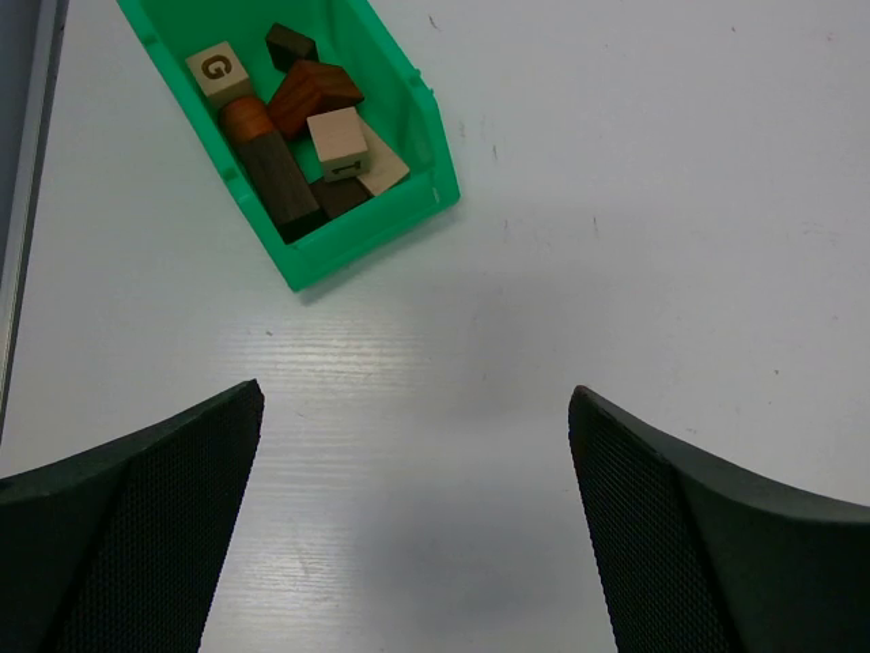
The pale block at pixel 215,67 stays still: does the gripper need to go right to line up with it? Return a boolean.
false
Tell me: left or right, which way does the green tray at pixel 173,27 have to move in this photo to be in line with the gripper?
right
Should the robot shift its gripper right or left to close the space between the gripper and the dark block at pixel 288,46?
left
